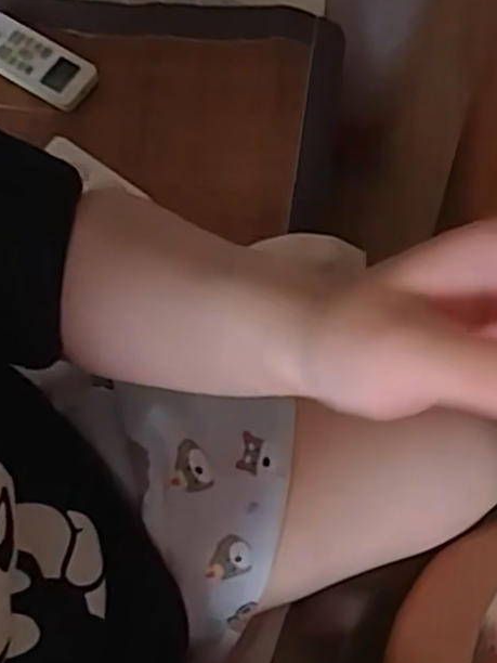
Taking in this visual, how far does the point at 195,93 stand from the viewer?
2.575 feet

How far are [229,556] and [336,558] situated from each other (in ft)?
0.32

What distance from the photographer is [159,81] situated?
79.2cm

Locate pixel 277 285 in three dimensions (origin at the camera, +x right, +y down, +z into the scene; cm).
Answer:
(1.1, -1.7, 28.6)

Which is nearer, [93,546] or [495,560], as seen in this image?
[93,546]

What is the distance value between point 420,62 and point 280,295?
74.3cm

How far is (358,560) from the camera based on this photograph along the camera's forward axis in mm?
561

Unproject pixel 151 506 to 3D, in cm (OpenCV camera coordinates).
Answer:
(-6.2, 11.3, 49.1)

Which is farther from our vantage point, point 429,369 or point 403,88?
point 403,88

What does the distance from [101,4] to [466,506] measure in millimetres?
624

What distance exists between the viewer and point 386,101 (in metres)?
0.98

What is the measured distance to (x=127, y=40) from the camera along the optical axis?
803mm

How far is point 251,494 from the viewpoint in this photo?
503 millimetres

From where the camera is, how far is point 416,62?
0.93 meters

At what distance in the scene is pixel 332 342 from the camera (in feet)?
0.78

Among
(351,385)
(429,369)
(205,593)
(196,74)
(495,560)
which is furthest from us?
(196,74)

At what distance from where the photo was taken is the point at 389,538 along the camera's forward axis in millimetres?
559

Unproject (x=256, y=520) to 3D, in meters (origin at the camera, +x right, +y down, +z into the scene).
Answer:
(0.005, 0.127, 0.503)

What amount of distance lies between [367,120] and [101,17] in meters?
0.35

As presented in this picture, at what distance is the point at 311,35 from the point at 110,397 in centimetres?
47.4

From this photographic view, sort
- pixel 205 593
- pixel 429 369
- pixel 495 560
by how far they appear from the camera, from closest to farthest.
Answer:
1. pixel 429 369
2. pixel 205 593
3. pixel 495 560

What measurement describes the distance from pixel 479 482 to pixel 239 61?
0.47 metres
